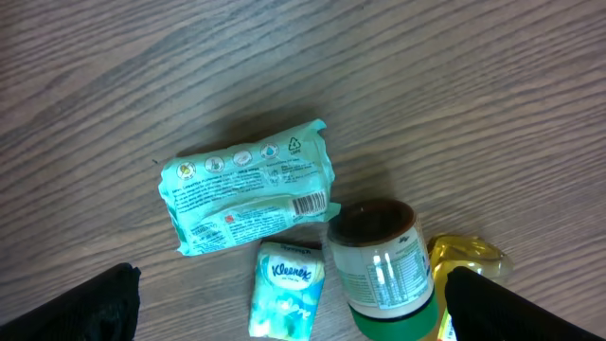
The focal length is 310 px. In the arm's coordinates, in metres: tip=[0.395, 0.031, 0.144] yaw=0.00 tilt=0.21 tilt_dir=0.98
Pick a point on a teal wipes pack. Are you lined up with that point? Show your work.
Teal wipes pack: at (289, 274)
Spot straight below the gripper: (280, 173)
Error right in the image ~ 0.006 m
Error up in the image ~ -0.077 m
Image right, in the arm's axes = (cos(yaw), sin(yaw)) = (cos(0.00), sin(0.00)) = (1.000, 0.000)
Image up, in the arm's axes = (-sin(yaw), cos(yaw)) = (0.000, 1.000)
Move = error right * image right + error up * image up = 0.006 * (1.000, 0.000) + (-0.077) * (0.000, 1.000) = (0.006, -0.077) m
New position = tip + move = (0.395, 0.031) + (0.006, -0.077) = (0.401, -0.046) m
Distance to move = sqrt(0.006**2 + (-0.077)**2) = 0.077 m
Lined up (within 0.02 m)? 0.077 >= 0.02, so no
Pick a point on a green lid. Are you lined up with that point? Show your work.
Green lid: at (423, 322)
Spot straight below the gripper: (280, 173)
Error right in the image ~ 0.096 m
Error up in the image ~ -0.097 m
Image right, in the arm's axes = (cos(yaw), sin(yaw)) = (cos(0.00), sin(0.00)) = (1.000, 0.000)
Image up, in the arm's axes = (-sin(yaw), cos(yaw)) = (0.000, 1.000)
Move = error right * image right + error up * image up = 0.096 * (1.000, 0.000) + (-0.097) * (0.000, 1.000) = (0.096, -0.097) m
New position = tip + move = (0.395, 0.031) + (0.096, -0.097) = (0.491, -0.066) m
Distance to move = sqrt(0.096**2 + (-0.097)**2) = 0.136 m
Lined up (within 0.02 m)? 0.136 >= 0.02, so no
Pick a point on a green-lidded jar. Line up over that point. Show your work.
Green-lidded jar: at (375, 235)
Spot straight below the gripper: (280, 173)
Error right in the image ~ 0.060 m
Error up in the image ~ -0.035 m
Image right, in the arm's axes = (cos(yaw), sin(yaw)) = (cos(0.00), sin(0.00)) = (1.000, 0.000)
Image up, in the arm's axes = (-sin(yaw), cos(yaw)) = (0.000, 1.000)
Move = error right * image right + error up * image up = 0.060 * (1.000, 0.000) + (-0.035) * (0.000, 1.000) = (0.060, -0.035) m
New position = tip + move = (0.395, 0.031) + (0.060, -0.035) = (0.455, -0.004) m
Distance to move = sqrt(0.060**2 + (-0.035)**2) = 0.069 m
Already lined up (within 0.02 m)? 0.069 >= 0.02, so no
